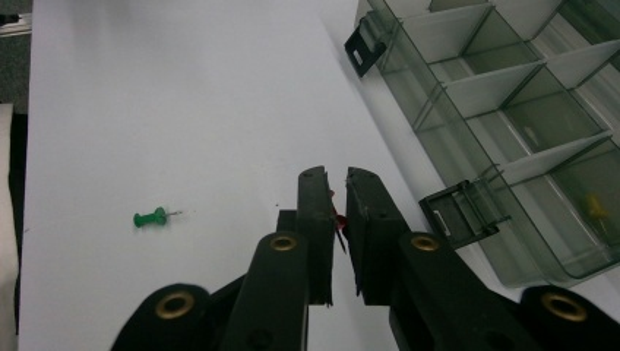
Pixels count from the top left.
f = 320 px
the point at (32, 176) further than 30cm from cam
no

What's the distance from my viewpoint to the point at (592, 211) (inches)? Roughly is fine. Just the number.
6

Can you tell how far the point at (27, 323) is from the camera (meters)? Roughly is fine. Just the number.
0.14

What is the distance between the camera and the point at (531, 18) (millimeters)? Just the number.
210

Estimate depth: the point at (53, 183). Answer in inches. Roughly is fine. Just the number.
6

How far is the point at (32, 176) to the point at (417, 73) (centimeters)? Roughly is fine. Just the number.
21

